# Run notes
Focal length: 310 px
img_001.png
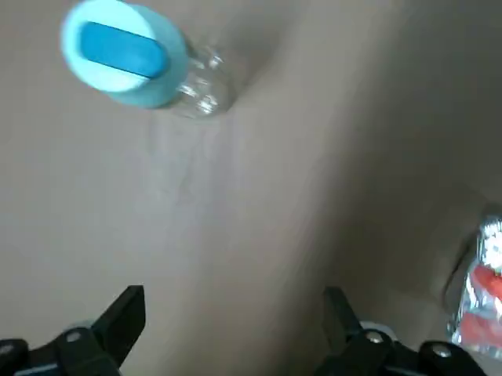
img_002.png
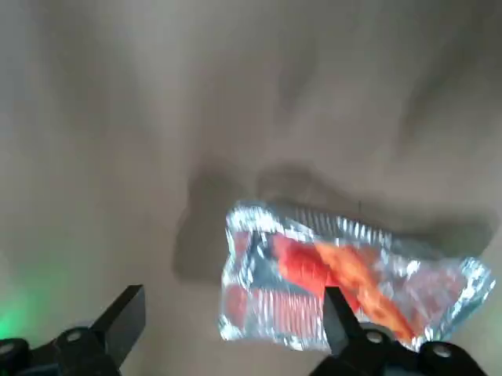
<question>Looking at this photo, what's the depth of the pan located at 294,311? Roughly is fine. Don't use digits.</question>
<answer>Twelve inches.</answer>
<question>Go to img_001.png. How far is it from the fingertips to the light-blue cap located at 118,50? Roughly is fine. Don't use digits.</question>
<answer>Six inches.</answer>
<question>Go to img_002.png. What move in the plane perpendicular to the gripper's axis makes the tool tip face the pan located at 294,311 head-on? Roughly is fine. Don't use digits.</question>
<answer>Two inches to the right, three inches down.</answer>
